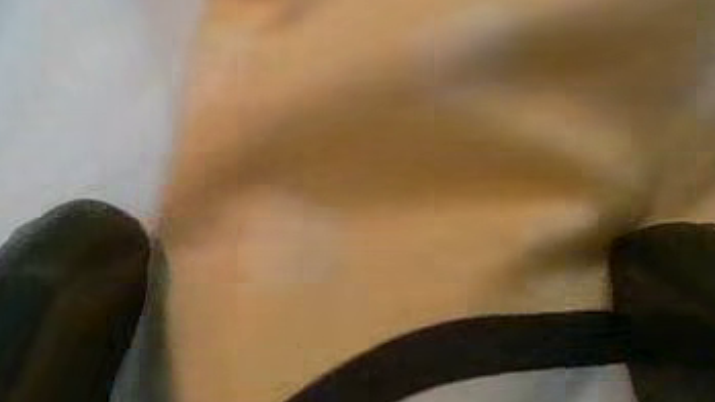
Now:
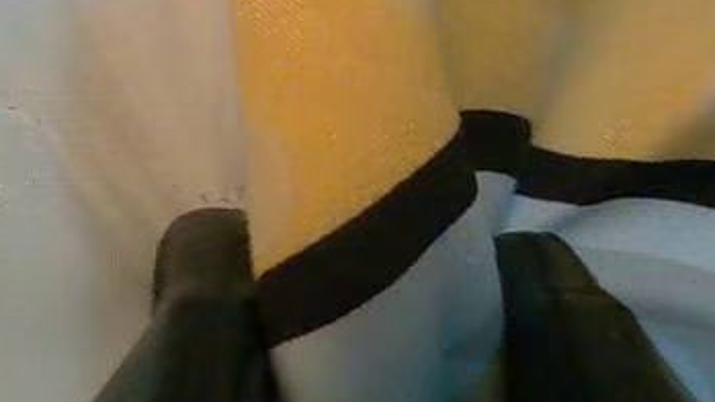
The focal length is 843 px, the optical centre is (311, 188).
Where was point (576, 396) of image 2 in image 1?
on the gripper
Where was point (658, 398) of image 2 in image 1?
on the gripper
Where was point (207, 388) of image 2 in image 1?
on the gripper
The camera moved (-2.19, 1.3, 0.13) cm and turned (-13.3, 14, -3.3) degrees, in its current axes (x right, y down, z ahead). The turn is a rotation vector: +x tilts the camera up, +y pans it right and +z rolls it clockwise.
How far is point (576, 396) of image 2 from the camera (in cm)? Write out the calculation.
Match in image 1: it moves with the camera, so can't triangulate
Depth by eye ≈ 6.7 cm
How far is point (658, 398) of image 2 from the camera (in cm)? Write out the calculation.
Match in image 1: it moves with the camera, so can't triangulate
Depth by eye ≈ 6.7 cm
